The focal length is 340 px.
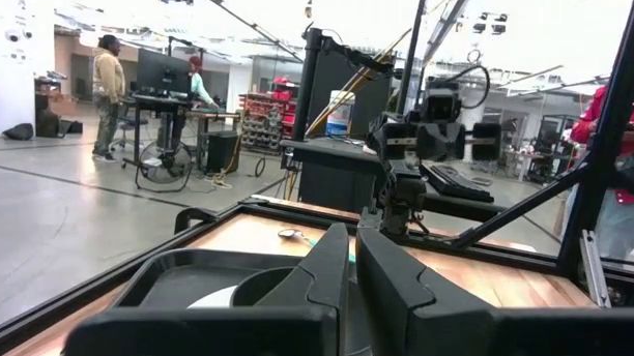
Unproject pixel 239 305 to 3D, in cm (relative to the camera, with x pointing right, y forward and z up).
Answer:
(-7.6, 32.8, -12.6)

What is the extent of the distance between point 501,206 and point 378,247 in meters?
0.923

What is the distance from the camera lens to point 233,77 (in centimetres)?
470.1

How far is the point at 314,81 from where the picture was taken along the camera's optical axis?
47.39 inches

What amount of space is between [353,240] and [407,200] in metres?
0.161

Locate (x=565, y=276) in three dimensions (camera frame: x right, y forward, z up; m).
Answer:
(0.494, 0.651, -0.197)

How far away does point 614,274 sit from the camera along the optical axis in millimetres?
625

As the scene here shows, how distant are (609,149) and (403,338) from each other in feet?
2.549

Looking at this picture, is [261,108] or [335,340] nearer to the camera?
[335,340]

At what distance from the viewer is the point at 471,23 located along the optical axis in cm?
369.4

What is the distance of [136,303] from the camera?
412mm

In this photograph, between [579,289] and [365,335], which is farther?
[579,289]

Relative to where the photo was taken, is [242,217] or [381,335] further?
[242,217]

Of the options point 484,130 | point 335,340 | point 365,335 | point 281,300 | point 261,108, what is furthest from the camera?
point 261,108

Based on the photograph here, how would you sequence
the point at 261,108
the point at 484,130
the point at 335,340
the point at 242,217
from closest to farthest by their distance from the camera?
the point at 335,340 < the point at 484,130 < the point at 242,217 < the point at 261,108

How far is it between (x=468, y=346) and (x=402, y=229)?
2.358 feet

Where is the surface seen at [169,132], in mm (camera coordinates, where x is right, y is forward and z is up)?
(-1629, 3714, 497)

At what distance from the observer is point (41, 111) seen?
169.14 inches

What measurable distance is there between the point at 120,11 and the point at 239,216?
17.255ft

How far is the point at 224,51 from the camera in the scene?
4.632 m

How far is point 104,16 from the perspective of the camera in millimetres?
4735

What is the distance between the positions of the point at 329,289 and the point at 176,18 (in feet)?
17.712

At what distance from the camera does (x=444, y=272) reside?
61.3 centimetres
